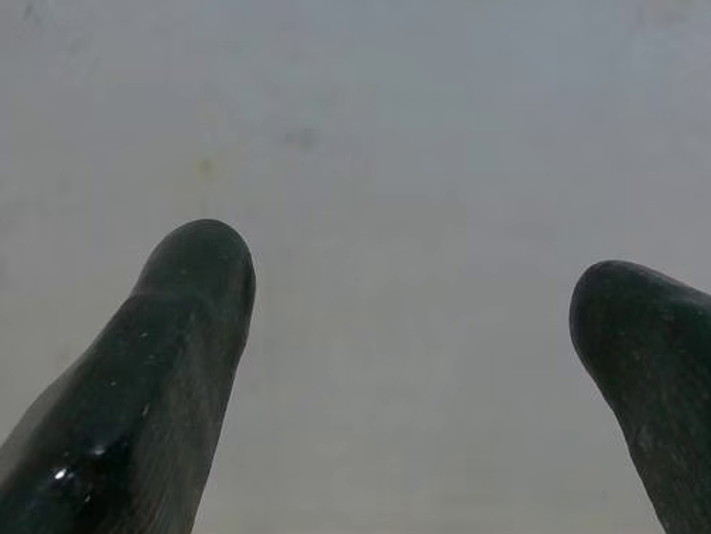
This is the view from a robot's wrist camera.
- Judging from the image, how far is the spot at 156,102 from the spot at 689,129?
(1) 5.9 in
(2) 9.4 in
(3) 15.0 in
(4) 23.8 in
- 3
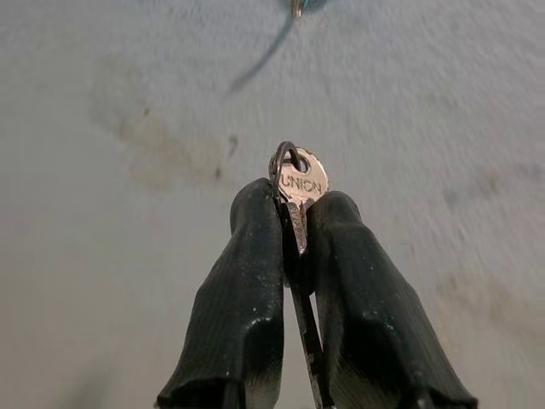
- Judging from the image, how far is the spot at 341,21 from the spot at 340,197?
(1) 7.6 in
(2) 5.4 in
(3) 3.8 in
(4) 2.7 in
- 2
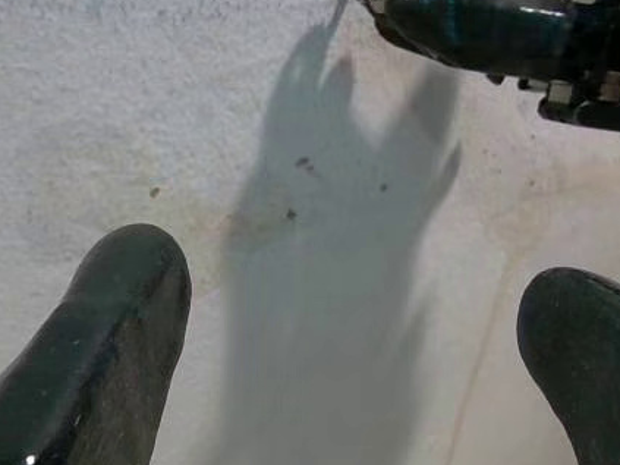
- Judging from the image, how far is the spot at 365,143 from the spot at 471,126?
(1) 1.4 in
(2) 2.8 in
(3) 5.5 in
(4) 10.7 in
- 2
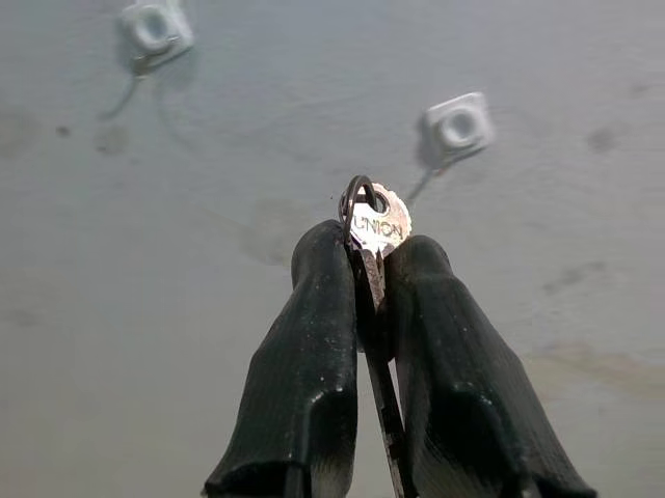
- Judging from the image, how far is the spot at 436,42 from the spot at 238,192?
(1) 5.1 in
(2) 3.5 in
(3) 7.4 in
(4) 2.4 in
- 3
